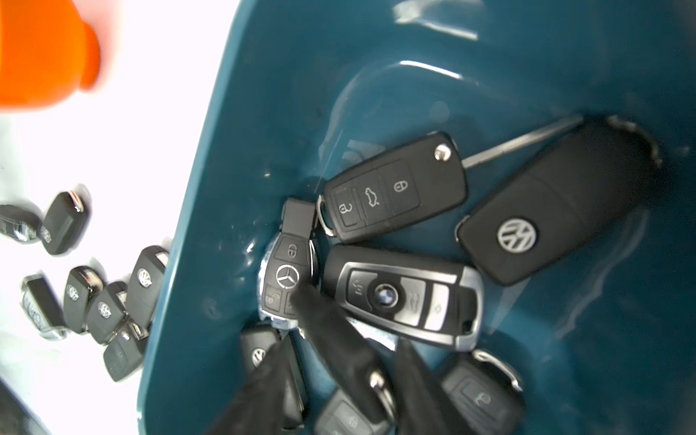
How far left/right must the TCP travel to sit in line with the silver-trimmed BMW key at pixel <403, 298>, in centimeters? right 2.9 centimeters
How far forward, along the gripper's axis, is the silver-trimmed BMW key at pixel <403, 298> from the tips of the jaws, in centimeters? 2.3 centimeters
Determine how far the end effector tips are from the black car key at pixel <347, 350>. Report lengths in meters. 0.015 meters
